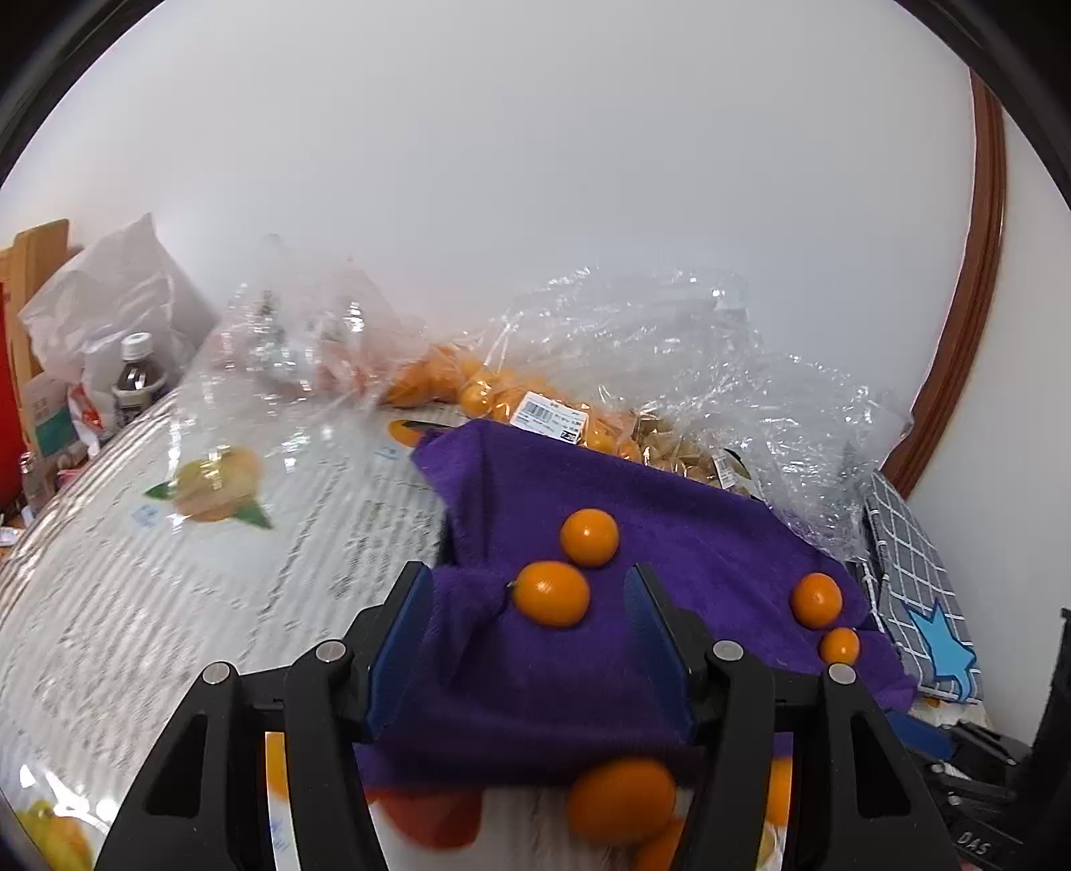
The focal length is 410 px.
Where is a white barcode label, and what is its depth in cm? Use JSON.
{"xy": [541, 415], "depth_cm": 34.8}
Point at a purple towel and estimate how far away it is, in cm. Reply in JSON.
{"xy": [507, 699], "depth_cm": 15.2}
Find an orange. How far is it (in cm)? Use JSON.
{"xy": [619, 802], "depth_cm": 10.1}
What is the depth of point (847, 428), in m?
0.272
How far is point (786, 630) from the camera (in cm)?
23.2
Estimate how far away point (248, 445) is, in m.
0.209
